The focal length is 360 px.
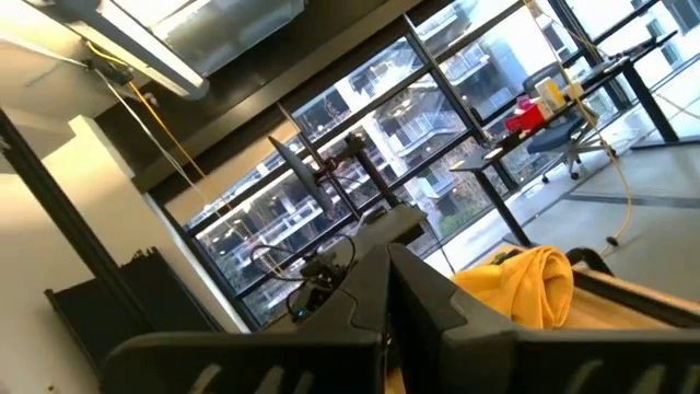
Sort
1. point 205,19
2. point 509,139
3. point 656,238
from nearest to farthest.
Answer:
1. point 656,238
2. point 509,139
3. point 205,19

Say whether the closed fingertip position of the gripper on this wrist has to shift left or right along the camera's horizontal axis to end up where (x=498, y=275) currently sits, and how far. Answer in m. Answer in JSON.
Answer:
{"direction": "right", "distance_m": 0.236}

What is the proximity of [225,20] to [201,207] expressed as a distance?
5.943 feet

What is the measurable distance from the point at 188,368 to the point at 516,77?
4.605m

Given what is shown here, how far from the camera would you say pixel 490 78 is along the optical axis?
3.990 metres

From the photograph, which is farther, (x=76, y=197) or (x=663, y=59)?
(x=663, y=59)

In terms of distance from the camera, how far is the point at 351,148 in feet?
5.293

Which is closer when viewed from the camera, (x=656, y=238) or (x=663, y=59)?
(x=656, y=238)

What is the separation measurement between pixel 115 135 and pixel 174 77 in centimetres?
184.6

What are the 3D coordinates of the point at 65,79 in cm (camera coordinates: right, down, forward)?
(-239.1, -98.0, 288.0)

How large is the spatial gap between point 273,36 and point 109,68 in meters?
1.480

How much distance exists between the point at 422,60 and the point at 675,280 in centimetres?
300.2

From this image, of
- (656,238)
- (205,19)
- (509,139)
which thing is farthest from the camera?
(205,19)

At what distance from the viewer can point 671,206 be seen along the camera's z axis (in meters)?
2.182

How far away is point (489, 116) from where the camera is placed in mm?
4016

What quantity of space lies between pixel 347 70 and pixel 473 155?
167.0 cm

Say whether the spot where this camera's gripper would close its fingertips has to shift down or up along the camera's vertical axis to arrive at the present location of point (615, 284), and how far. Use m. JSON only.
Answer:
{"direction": "down", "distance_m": 0.114}

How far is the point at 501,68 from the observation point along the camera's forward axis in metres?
3.992

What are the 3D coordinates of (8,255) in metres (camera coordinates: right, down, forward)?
(-2.586, 0.419, 2.613)

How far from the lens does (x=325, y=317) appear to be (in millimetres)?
63

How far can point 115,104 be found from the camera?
11.501 feet

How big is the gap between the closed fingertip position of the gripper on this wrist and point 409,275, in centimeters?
2.7

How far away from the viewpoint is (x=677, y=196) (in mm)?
2212

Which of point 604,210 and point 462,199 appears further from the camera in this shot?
point 462,199

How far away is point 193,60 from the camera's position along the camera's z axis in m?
3.156

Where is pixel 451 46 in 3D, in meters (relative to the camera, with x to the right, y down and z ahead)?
(1.031, -1.666, 3.867)

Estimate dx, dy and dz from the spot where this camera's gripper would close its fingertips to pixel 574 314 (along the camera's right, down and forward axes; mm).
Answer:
(333, 164, 447)
